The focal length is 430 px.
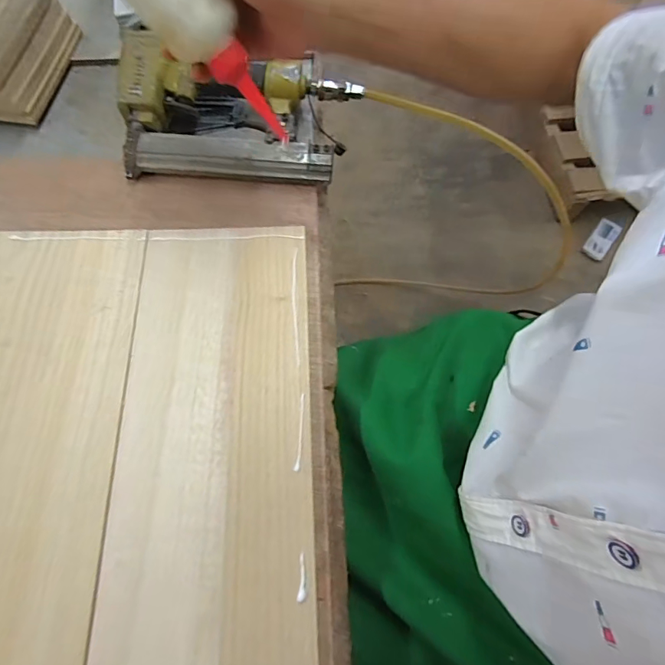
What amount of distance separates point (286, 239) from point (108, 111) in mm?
278

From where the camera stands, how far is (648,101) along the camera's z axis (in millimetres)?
254

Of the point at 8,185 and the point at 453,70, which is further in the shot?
the point at 8,185

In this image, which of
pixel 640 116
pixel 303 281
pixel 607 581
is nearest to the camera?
pixel 607 581

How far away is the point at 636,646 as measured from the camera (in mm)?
215

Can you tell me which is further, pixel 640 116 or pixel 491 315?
pixel 491 315

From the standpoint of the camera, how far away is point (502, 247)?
1.20 m

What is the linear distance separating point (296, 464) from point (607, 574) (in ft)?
0.64

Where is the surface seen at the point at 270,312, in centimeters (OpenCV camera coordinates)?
(-5.7, -1.9, 37.9)

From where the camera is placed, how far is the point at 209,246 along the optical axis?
39.6 centimetres

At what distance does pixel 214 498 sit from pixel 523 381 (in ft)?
0.83

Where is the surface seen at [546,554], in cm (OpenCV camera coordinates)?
(11.6, 12.1, 26.5)

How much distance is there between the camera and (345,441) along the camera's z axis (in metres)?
0.41

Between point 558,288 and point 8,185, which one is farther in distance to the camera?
point 558,288

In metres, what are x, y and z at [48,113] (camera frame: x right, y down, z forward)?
(-0.333, -0.256, 0.454)

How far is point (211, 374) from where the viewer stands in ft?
1.17

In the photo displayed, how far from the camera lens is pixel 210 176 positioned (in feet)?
1.37

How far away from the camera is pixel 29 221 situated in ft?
1.30

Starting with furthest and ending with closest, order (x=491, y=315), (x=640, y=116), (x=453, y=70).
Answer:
(x=491, y=315)
(x=453, y=70)
(x=640, y=116)

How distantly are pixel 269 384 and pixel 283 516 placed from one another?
3.86 inches

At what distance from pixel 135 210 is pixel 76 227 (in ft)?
0.20

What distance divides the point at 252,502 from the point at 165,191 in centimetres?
30.6

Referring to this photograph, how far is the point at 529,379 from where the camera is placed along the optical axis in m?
0.36
